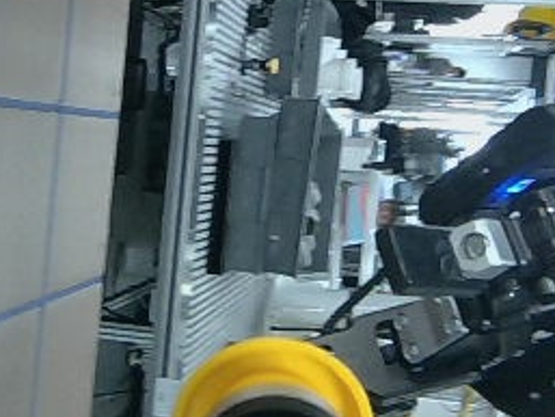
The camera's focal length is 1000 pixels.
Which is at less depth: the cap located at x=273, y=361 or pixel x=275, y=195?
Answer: cap located at x=273, y=361
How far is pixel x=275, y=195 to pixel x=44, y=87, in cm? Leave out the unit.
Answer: 117.1
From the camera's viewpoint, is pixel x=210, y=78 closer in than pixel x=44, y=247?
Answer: No.
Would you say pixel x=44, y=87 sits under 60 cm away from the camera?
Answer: No.
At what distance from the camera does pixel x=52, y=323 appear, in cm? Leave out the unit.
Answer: 128.9
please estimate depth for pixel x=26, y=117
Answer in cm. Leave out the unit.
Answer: 112.9
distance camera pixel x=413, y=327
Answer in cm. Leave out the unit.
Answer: 39.2
